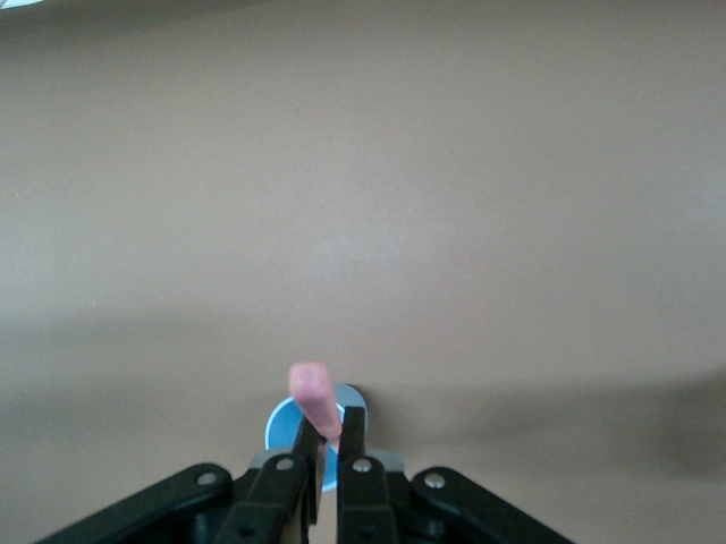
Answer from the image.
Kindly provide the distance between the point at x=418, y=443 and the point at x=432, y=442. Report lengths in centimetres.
around 1.5 cm
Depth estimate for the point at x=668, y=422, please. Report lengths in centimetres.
around 40.0 cm
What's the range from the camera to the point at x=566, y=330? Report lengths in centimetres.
around 41.9 cm
